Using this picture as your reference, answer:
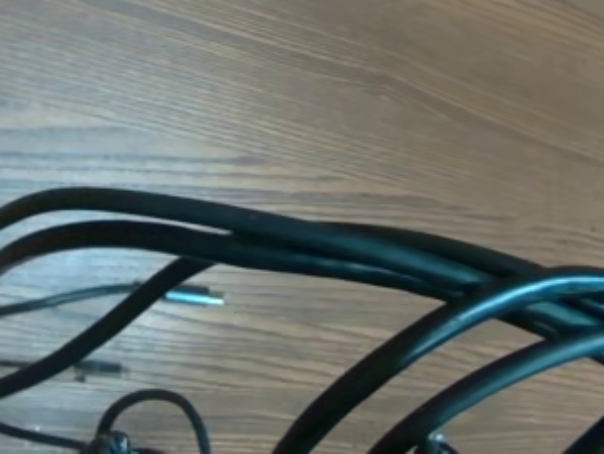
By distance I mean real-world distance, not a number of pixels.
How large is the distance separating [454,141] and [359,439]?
281mm

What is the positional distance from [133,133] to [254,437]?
232 millimetres

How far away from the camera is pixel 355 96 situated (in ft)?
1.809

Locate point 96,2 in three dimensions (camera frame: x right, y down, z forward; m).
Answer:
(-0.145, -0.157, 0.449)

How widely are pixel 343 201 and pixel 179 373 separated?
0.631ft

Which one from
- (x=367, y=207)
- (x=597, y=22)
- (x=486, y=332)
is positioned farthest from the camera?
(x=597, y=22)

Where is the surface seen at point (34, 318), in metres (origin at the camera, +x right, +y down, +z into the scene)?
(-0.169, 0.057, 0.399)

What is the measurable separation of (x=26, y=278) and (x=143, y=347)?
8.8cm

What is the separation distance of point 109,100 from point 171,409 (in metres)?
0.217

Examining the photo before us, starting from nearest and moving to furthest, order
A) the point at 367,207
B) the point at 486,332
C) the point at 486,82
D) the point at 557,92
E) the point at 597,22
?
1. the point at 367,207
2. the point at 486,332
3. the point at 486,82
4. the point at 557,92
5. the point at 597,22

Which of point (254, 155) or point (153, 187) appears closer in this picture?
point (153, 187)

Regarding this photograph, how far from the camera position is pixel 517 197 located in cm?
63.4

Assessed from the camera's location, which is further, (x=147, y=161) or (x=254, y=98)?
(x=254, y=98)

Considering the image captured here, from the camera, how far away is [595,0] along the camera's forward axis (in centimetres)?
72.1

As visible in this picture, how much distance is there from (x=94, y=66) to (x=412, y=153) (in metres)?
0.279

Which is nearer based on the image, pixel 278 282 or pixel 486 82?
pixel 278 282

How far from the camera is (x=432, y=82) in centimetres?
59.9

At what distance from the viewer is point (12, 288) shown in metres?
0.394

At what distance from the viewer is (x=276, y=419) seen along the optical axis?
471mm

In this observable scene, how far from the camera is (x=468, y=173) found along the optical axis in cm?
60.5

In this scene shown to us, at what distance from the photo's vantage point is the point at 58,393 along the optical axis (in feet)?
1.308

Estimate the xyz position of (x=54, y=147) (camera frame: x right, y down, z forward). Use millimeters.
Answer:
(-163, -52, 420)

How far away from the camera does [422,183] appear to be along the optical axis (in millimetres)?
575
